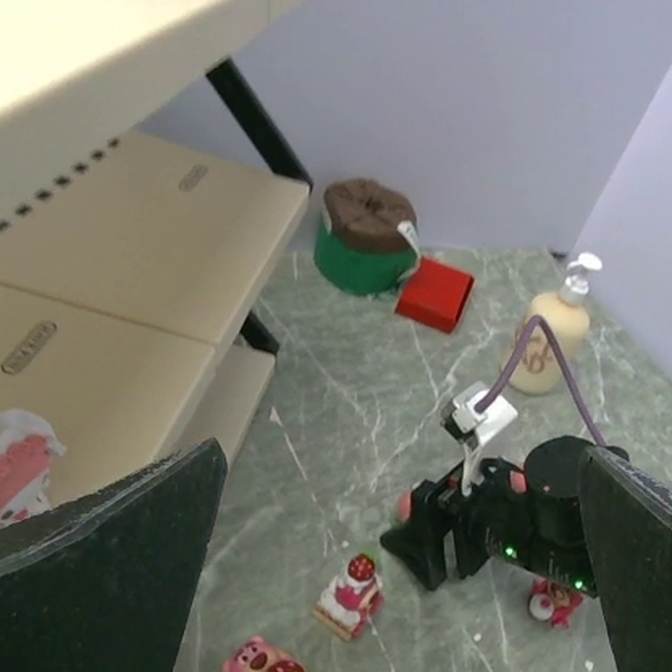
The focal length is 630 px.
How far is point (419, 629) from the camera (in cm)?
54.1
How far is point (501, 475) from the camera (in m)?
0.52
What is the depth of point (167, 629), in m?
0.12
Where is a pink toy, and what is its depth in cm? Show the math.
Location: (551, 603)
Opposite edges: (531, 593), (571, 613)
Apparent size = √((571 − 531)² + (613 − 593)²) = 45 px
True size ≈ 4.0 cm
Depth = focal length × true size / apparent size = 630 × 4.0 / 45 = 56.0 cm
